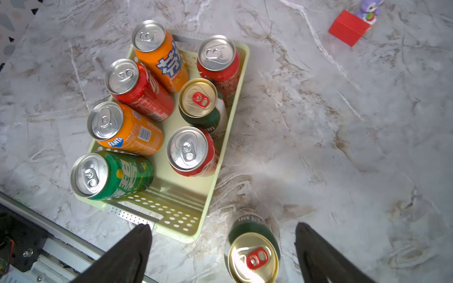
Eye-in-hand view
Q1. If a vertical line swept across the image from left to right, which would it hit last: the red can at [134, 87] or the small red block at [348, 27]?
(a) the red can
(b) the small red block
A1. (b)

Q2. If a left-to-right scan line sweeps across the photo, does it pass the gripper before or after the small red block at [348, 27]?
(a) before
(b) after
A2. (a)

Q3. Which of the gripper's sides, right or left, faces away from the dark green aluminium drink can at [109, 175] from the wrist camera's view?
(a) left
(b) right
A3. (b)

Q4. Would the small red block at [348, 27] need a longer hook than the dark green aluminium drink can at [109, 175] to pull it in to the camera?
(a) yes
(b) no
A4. (a)

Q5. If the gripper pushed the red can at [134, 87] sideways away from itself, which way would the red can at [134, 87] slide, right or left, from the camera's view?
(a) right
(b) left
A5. (b)

